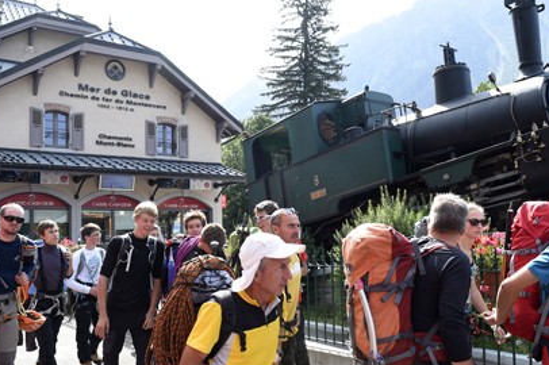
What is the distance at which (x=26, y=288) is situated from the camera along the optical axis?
16.4ft

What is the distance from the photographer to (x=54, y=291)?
6.38 metres

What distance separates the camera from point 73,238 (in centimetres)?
1894

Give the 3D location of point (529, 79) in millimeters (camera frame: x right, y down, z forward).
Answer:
(4218, -1709, 8914)

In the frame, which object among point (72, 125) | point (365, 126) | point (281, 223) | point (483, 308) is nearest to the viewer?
point (483, 308)

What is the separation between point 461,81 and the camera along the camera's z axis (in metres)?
10.2

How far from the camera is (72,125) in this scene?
1986cm

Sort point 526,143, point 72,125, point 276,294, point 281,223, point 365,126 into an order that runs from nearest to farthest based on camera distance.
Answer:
point 276,294
point 281,223
point 526,143
point 365,126
point 72,125

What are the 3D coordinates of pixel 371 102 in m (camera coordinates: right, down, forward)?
(1.96, -1.62, 10.98)

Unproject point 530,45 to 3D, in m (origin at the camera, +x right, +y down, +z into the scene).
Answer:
(4.51, -2.41, 9.49)

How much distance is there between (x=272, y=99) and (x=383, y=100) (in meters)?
24.9

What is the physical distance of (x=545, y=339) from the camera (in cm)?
275

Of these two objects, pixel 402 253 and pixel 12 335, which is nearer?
pixel 402 253

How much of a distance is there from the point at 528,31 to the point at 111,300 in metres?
8.43

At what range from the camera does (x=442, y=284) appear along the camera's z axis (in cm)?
258

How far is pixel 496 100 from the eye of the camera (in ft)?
29.2

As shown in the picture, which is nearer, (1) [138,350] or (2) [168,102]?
(1) [138,350]

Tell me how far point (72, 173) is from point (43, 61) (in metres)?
4.03

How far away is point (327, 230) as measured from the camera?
1144 centimetres

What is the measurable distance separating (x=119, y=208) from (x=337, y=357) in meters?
16.0

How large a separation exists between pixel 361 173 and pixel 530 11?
13.4 ft

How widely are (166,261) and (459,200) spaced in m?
2.93

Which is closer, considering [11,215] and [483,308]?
[483,308]
